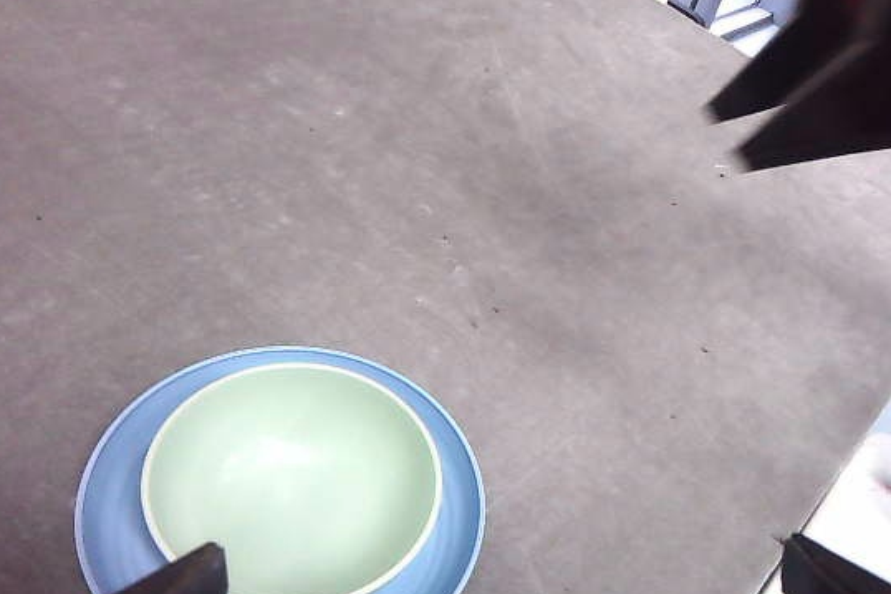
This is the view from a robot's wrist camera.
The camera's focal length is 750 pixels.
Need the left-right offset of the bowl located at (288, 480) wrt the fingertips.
4.8 in to the left to line up with the bowl located at (288, 480).

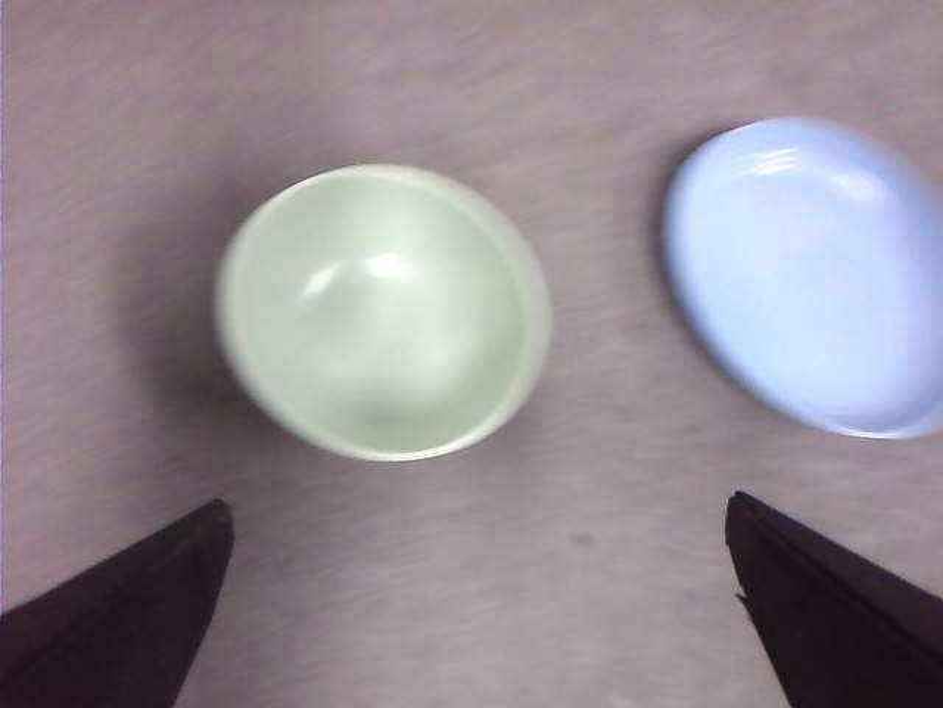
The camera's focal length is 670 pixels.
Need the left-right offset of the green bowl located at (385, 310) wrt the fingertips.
2.1 in to the left to line up with the green bowl located at (385, 310).

